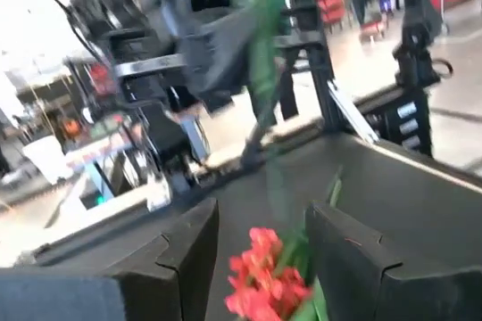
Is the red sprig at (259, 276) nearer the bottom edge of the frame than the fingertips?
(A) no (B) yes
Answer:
(B) yes
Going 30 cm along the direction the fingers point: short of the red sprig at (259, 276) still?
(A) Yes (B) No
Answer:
(B) No
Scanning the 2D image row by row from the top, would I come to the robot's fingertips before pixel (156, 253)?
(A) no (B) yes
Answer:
(B) yes
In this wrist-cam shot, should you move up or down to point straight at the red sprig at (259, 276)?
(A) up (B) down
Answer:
(B) down
